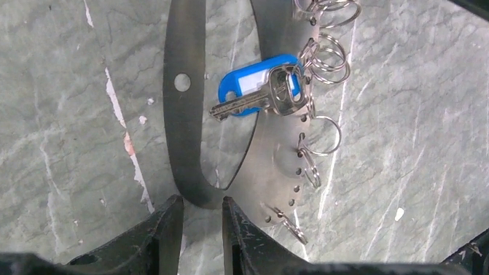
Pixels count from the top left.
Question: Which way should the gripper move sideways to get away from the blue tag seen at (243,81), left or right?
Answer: left

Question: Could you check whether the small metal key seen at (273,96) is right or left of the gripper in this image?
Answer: right

